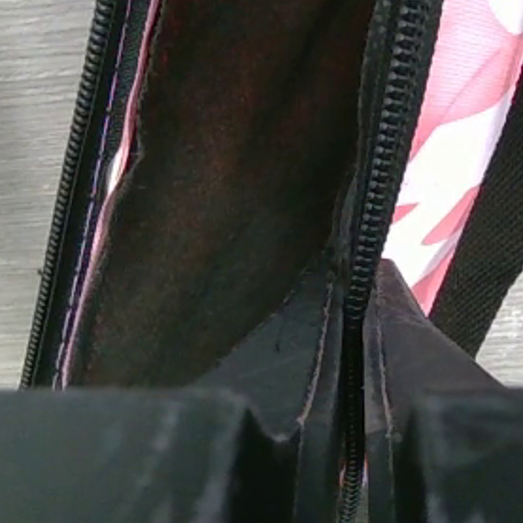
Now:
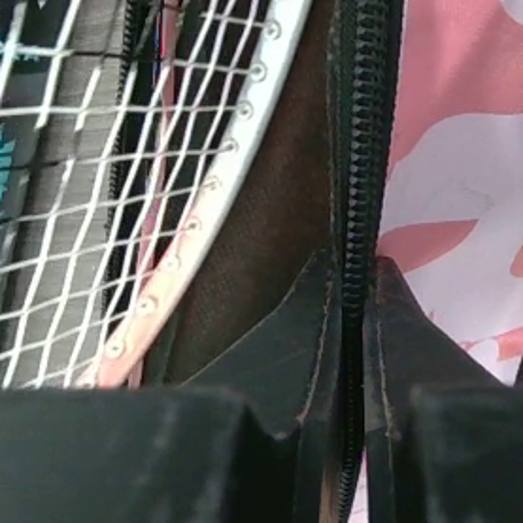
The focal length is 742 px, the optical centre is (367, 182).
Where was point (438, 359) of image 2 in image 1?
on the gripper
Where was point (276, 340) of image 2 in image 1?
on the gripper
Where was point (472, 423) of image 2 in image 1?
on the gripper
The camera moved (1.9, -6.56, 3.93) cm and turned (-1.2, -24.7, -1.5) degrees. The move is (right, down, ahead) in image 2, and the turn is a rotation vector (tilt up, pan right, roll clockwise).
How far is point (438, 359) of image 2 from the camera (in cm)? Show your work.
Match in image 1: it moves with the camera, so can't triangulate
Depth ≈ 9.1 cm
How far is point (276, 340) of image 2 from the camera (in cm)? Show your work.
Match in image 1: it moves with the camera, so can't triangulate
Depth ≈ 9.7 cm
